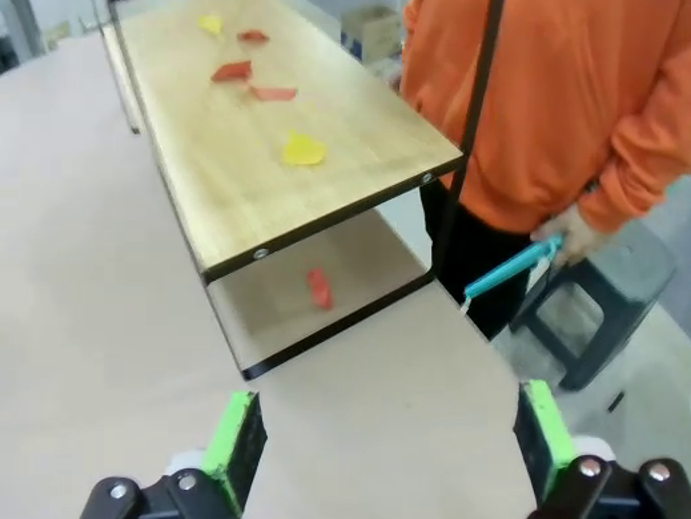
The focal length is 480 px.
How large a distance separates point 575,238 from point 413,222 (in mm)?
962

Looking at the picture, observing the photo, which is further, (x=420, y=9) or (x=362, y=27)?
(x=362, y=27)

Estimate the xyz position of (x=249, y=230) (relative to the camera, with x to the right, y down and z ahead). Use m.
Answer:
(-0.060, -0.018, 0.296)

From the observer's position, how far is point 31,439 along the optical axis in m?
0.360

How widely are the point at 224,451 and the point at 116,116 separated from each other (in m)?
0.656

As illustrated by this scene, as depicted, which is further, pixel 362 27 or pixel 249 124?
pixel 362 27

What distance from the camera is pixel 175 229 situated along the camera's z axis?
50.6 cm

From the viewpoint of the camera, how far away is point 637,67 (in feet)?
1.449

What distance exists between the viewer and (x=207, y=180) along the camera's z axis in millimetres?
323

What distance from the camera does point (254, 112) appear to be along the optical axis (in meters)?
0.369

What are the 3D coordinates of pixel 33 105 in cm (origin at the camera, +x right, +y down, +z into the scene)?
(-52.6, -25.6, 65.9)

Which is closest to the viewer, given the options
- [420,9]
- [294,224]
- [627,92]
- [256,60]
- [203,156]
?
[294,224]

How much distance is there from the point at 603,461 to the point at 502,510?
29.8cm

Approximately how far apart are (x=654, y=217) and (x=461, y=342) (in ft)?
5.437

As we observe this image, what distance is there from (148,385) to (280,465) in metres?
0.141

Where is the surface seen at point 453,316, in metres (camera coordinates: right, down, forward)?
(0.101, 0.053, 0.441)

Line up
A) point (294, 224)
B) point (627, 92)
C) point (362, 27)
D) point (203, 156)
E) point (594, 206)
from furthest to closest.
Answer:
point (362, 27)
point (594, 206)
point (627, 92)
point (203, 156)
point (294, 224)

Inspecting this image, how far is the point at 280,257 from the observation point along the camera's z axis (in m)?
0.483

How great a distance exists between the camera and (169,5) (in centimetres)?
50.0

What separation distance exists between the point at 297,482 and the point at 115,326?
234 millimetres

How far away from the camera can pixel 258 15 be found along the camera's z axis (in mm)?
474

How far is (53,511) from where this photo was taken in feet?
1.060

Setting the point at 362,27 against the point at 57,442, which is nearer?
the point at 57,442
